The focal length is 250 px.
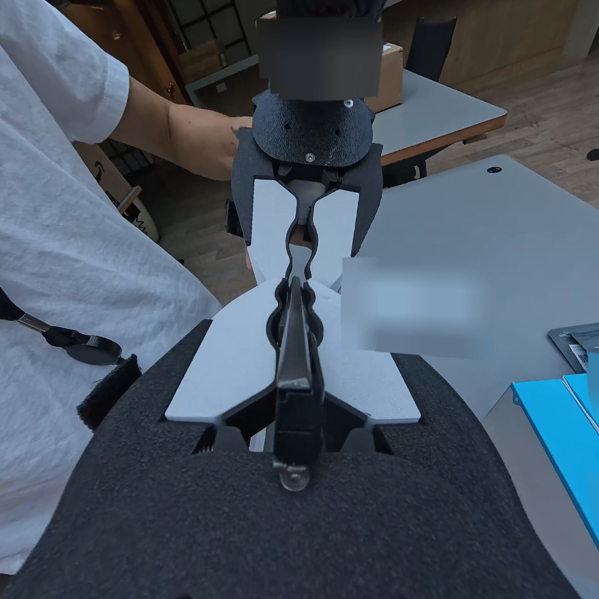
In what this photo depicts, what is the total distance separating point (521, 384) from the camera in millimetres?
232

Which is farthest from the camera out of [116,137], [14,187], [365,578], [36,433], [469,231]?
[469,231]

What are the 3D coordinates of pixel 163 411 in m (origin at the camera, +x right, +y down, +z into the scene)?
(-0.034, 0.028, 0.063)

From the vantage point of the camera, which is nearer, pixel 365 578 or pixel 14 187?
pixel 365 578

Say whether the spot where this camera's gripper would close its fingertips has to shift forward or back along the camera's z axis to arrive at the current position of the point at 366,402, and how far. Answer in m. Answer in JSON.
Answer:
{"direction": "back", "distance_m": 0.076}

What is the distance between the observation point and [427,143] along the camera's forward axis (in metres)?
0.740

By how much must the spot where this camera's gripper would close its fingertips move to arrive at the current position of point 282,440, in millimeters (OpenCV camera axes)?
(-1, 37, -95)

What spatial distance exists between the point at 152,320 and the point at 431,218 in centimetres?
68.9

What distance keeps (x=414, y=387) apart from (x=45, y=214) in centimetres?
31.9

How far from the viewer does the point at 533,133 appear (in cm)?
211.9

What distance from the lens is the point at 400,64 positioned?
894 millimetres

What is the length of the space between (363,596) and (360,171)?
0.169m

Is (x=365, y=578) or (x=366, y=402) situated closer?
(x=365, y=578)

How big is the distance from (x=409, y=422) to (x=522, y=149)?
291.1 centimetres

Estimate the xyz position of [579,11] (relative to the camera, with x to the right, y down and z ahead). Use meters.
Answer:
(2.950, -3.043, 2.651)

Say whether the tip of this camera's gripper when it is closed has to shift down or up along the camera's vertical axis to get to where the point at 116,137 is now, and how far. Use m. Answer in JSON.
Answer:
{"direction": "up", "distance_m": 0.189}

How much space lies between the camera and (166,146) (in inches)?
12.92

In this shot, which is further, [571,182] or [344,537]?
[571,182]

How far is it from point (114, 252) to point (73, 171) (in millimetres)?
89

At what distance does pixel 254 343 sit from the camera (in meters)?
0.084

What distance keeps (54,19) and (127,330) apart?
0.307m

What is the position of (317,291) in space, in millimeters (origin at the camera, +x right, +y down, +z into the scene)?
(8, -4, 113)

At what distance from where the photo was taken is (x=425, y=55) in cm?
118.1

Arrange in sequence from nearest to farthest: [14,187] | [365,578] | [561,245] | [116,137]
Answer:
[365,578] → [14,187] → [116,137] → [561,245]

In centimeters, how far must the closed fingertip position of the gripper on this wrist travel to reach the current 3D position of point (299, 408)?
9.9

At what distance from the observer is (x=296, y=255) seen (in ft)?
2.403

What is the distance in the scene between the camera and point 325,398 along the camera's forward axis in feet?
0.221
